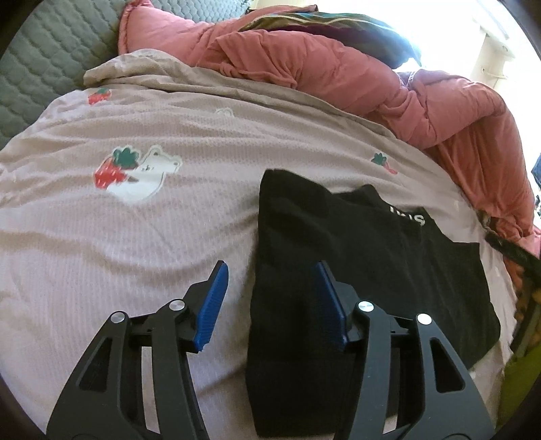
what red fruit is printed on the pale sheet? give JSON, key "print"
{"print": "strawberry"}
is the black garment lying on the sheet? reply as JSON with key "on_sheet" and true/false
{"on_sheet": true}
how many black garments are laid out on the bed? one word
One
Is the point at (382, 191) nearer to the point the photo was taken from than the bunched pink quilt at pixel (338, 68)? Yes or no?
yes
